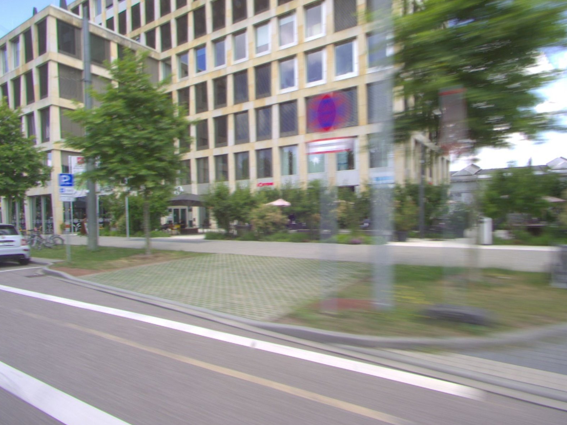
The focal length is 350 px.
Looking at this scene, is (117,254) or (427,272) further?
(117,254)

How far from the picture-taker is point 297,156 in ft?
101

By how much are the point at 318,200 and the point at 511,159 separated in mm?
8509

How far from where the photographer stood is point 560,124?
6519mm

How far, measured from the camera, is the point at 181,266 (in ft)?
36.5

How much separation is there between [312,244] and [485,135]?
10289mm

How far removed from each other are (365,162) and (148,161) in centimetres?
1726

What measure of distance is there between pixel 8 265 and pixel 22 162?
1001 cm

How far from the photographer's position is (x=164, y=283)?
8489mm

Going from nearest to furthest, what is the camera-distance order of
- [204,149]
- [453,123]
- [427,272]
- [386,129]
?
[453,123], [386,129], [427,272], [204,149]

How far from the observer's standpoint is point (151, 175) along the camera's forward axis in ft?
42.5

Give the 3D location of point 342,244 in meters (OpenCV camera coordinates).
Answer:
(2.76, 1.42, 16.04)

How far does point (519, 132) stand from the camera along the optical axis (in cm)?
615

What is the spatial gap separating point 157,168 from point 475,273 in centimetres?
1136

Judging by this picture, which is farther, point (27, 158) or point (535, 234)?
point (27, 158)

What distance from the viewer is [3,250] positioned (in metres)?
12.5

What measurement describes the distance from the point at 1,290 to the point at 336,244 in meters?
11.7

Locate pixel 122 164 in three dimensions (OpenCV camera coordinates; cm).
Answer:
(-556, -158, 1257)

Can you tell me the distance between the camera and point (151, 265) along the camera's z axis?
11.7m

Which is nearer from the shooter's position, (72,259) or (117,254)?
(72,259)

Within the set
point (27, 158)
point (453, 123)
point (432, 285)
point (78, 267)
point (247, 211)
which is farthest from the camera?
point (27, 158)

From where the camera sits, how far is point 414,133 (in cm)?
700

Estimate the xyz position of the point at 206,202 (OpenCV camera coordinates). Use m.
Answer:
(-4.51, -0.56, 21.01)
